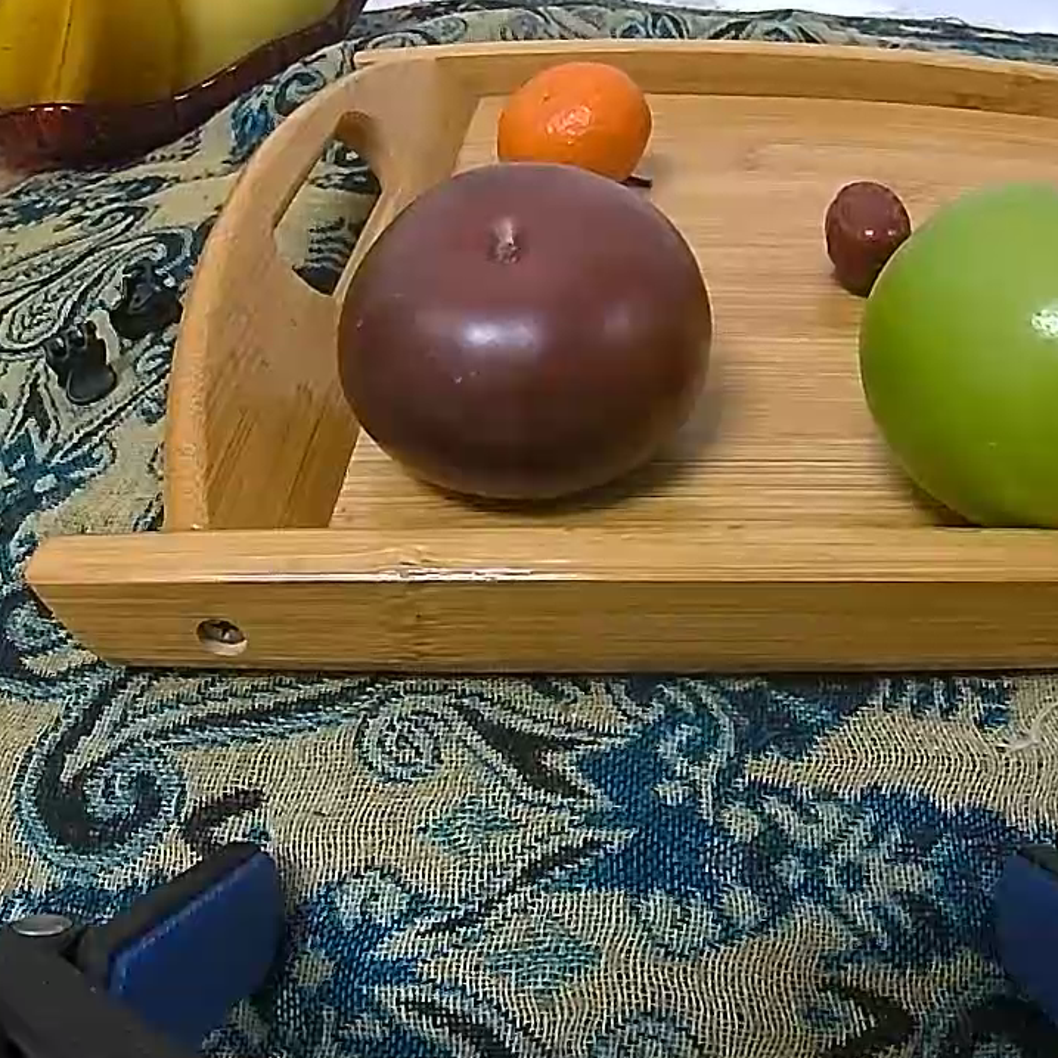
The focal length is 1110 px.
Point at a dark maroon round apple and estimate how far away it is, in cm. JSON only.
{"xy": [523, 332], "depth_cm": 16.8}
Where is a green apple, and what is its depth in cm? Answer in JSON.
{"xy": [1039, 346], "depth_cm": 15.2}
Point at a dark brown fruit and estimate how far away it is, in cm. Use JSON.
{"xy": [868, 219], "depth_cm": 23.7}
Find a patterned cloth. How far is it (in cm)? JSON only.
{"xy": [647, 912], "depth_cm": 15.0}
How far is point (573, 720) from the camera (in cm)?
17.3
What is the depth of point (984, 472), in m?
0.162
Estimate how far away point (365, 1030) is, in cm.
13.7
